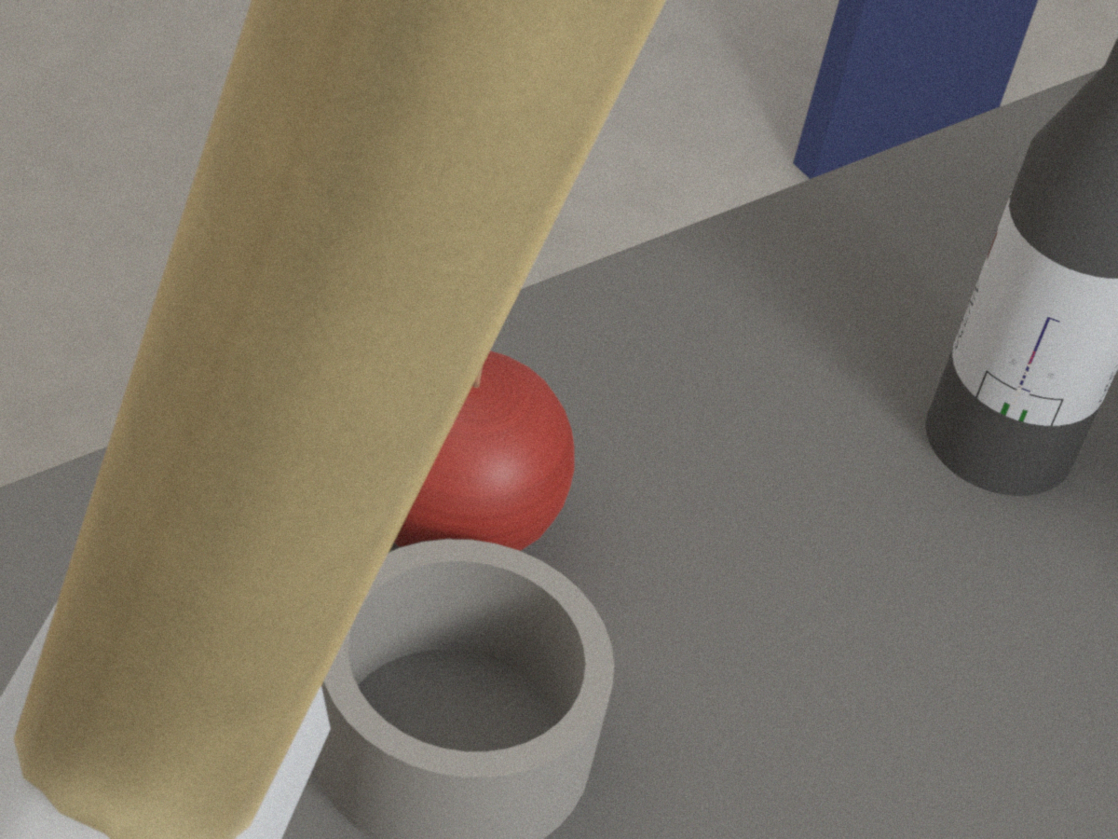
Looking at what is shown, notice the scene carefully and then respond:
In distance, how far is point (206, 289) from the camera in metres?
0.378

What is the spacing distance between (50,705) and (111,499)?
0.236ft

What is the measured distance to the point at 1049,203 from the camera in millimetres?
764

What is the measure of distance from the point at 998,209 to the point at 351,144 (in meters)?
0.677

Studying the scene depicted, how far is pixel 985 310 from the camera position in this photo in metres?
0.813

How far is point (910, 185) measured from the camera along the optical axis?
97.8 cm

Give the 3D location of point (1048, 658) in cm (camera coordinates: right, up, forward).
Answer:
(17.7, -8.7, 80.1)

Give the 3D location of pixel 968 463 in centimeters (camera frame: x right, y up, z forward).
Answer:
(15.8, -1.7, 85.1)

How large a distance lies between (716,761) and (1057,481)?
0.660 ft

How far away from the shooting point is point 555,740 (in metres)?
0.686

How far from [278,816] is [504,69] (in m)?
0.270

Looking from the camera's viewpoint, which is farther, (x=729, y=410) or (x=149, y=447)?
(x=729, y=410)

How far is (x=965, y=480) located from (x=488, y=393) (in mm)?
212

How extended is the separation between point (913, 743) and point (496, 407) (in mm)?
186

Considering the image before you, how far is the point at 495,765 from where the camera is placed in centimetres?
67.6

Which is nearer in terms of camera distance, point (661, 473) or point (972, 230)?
point (661, 473)

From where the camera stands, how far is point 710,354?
88.5cm

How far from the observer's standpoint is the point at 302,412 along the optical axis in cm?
38.3

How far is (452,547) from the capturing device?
73.3 cm

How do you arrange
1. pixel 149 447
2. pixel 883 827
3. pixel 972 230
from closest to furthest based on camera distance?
pixel 149 447 < pixel 883 827 < pixel 972 230

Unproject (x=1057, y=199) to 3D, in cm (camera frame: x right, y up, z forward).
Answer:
(17.2, 7.6, 76.1)

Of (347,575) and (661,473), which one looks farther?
(661,473)

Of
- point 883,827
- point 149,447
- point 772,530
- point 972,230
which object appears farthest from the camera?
point 972,230
